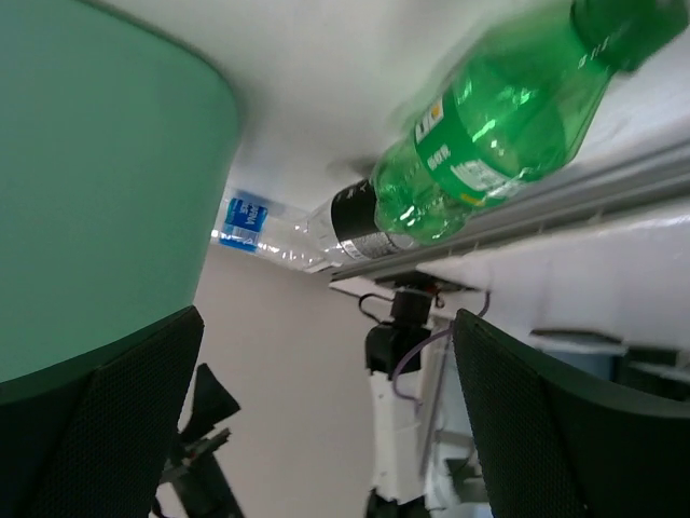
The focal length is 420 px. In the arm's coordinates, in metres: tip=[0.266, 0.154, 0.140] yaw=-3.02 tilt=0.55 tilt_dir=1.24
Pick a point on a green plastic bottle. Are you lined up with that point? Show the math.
Green plastic bottle: at (509, 123)
Where the gripper would land: (411, 13)
Gap right in the image ~ 0.047 m
Gap up in the image ~ 0.002 m
Image right, in the arm's axes = (cos(yaw), sin(yaw)) = (cos(-3.02), sin(-3.02)) = (-0.993, -0.121)
Image up, in the arm's axes = (-sin(yaw), cos(yaw)) = (0.121, -0.993)
Move = gap right * image right + gap up * image up = 0.047 * (-0.993, -0.121) + 0.002 * (0.121, -0.993) = (-0.046, -0.008) m
Target = tip + move = (0.266, 0.154) + (-0.046, -0.008) = (0.220, 0.146) m
Distance to move = sqrt((-0.046)**2 + (-0.008)**2) = 0.047 m
Lined up (within 0.02 m)? 0.047 >= 0.02, so no
